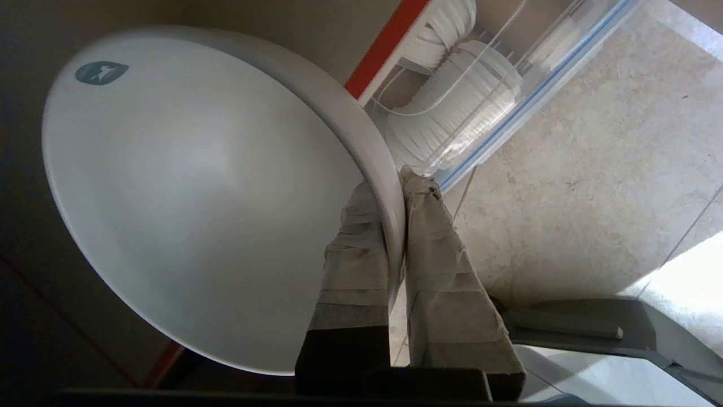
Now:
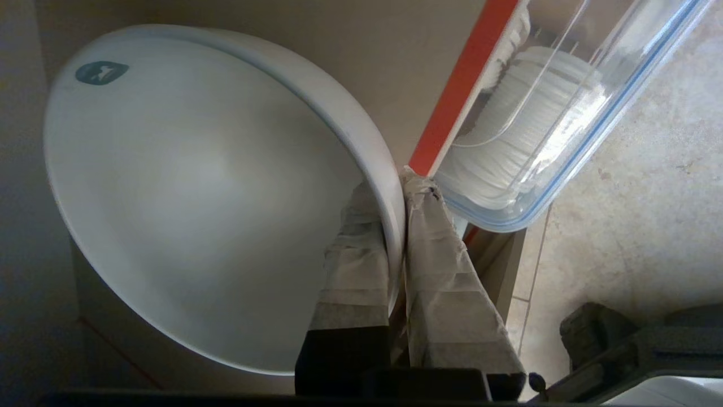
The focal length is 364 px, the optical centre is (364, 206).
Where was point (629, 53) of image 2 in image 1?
[543, 67]
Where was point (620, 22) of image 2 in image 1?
[542, 36]
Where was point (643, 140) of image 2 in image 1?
[546, 155]
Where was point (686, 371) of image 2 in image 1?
[536, 341]
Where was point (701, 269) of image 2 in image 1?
[565, 271]
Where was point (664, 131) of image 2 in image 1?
[563, 151]
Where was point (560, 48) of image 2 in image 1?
[493, 47]
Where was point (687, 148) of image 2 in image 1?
[576, 169]
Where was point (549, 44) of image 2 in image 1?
[485, 41]
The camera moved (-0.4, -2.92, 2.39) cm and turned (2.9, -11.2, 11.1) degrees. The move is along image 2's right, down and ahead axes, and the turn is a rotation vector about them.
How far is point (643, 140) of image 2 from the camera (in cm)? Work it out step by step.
Match in image 1: (546, 155)
Lens distortion: small
Without the rotation = (546, 155) rotated by (-2.9, 11.2, -11.1) degrees = (629, 123)
Parallax in y = 123 − 140 = -17 px
Pixels from centre = 123 − 206 = -83 px
Depth = (focal length × move down − pixels from centre × move ahead) / parallax = (364 × (-2.92) − (-83) × 2.39) / (-17) = (-1062.88 − (-198.37)) / (-17) = -864.51 / (-17) = 50.9 cm
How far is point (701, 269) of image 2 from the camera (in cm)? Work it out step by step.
Match in image 1: (565, 271)
Lens distortion: small
Without the rotation = (565, 271) rotated by (-2.9, 11.2, -11.1) degrees = (685, 247)
Parallax in y = 247 − 269 = -22 px
Pixels from centre = 247 − 206 = 41 px
Depth = (focal length × move down − pixels from centre × move ahead) / parallax = (364 × (-2.92) − 41 × 2.39) / (-22) = (-1062.88 − 97.99) / (-22) = -1160.87 / (-22) = 52.8 cm
